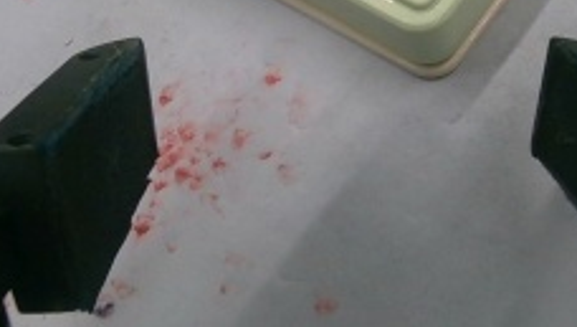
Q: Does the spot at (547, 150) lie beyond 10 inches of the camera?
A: no
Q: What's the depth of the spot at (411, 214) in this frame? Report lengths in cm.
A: 11.8 centimetres
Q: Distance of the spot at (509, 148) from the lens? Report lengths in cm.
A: 11.4 centimetres
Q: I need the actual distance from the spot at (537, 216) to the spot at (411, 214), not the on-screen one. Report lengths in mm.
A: 25 millimetres
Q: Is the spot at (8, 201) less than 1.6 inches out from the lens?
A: no
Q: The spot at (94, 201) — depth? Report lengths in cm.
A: 8.5 centimetres
